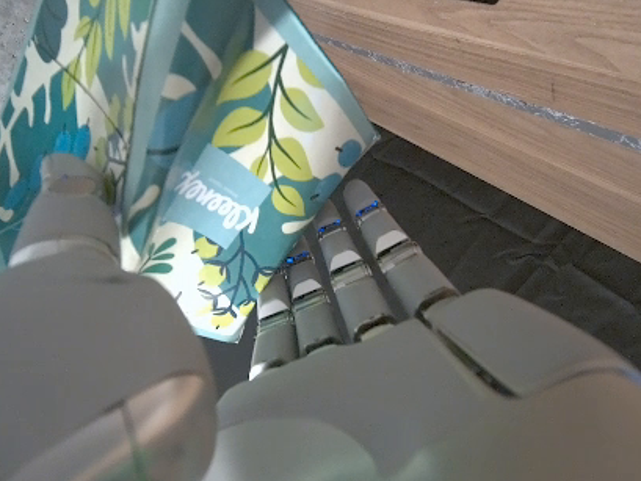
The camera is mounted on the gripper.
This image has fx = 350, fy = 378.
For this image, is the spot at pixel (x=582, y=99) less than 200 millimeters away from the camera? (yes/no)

No

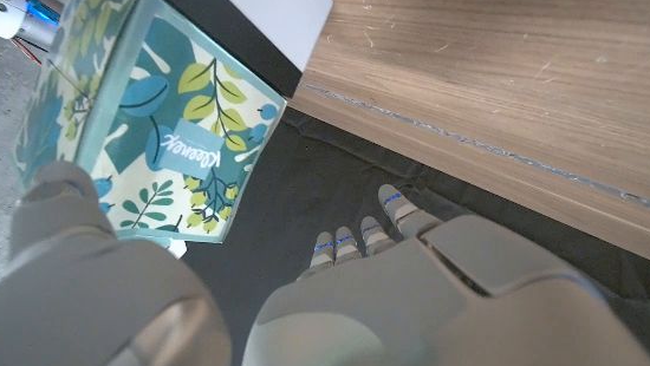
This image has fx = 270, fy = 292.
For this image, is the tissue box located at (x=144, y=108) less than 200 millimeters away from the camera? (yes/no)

Yes

